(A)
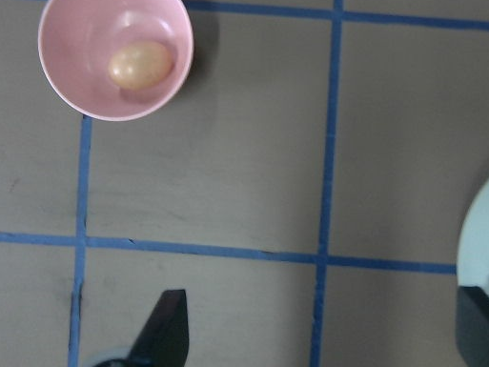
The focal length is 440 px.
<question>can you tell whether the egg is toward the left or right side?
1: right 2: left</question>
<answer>2: left</answer>
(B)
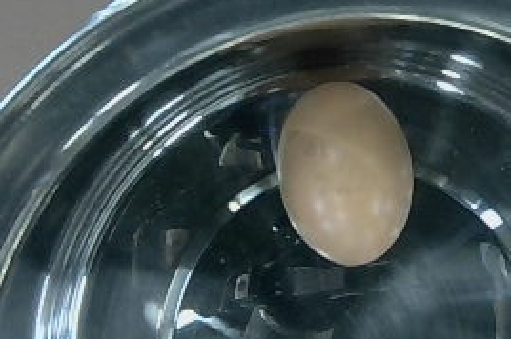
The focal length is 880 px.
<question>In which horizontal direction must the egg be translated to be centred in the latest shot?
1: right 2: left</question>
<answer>2: left</answer>
